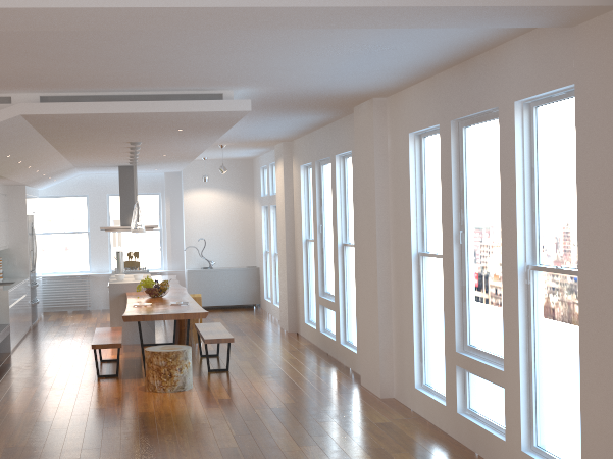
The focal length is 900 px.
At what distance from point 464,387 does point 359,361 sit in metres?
2.83

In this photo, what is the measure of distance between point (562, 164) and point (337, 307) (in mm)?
5367

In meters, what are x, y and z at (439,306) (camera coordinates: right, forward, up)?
(1.04, 7.23, -0.61)

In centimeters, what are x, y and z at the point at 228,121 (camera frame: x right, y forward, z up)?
(-69, 801, 95)

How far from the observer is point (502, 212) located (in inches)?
228

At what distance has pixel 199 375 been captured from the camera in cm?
953

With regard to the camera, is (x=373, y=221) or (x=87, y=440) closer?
(x=87, y=440)

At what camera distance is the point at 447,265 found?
22.3 feet

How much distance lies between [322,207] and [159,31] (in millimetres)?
6489

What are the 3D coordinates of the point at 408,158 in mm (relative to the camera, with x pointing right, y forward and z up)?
(844, 7630, 589)

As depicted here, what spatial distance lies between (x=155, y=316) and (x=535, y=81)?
16.8ft

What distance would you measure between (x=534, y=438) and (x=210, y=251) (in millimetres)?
11413

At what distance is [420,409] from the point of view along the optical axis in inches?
296

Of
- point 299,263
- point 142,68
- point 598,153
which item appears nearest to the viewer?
point 598,153

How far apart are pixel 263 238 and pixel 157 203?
8.12 ft

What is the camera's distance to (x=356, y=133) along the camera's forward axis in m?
8.77

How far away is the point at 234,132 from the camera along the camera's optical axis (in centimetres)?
1101

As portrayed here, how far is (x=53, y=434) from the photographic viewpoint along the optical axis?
23.1 ft

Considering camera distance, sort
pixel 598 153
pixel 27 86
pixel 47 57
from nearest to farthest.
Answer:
pixel 598 153 < pixel 47 57 < pixel 27 86

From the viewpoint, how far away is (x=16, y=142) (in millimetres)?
8379

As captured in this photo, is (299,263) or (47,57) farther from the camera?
(299,263)

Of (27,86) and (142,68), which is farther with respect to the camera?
(27,86)

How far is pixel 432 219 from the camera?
743 centimetres
